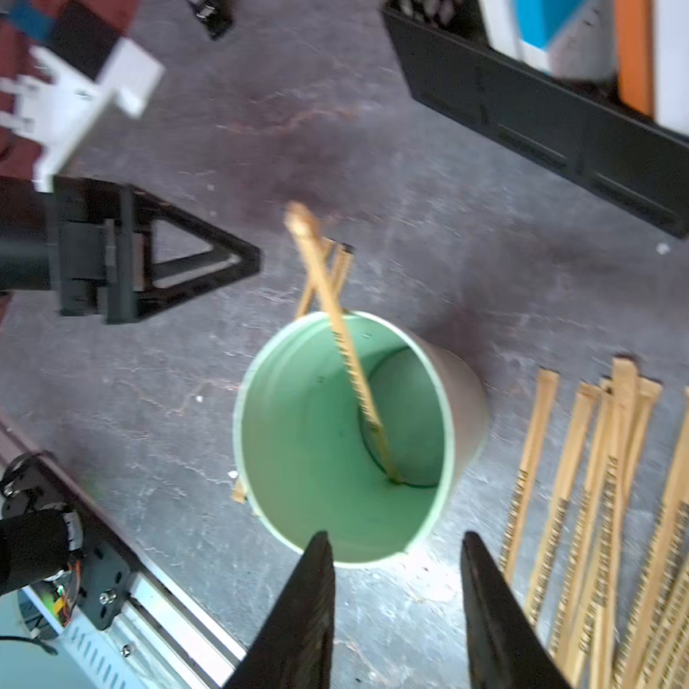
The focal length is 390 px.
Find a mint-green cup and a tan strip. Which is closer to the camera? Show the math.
Mint-green cup: at (312, 475), depth ~ 22.6 cm
Tan strip: at (546, 376), depth ~ 29.2 cm
Comparison: 22.6 < 29.2
Closer to the camera: mint-green cup
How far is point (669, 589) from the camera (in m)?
0.25
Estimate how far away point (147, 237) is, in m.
0.20
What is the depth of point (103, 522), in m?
0.41
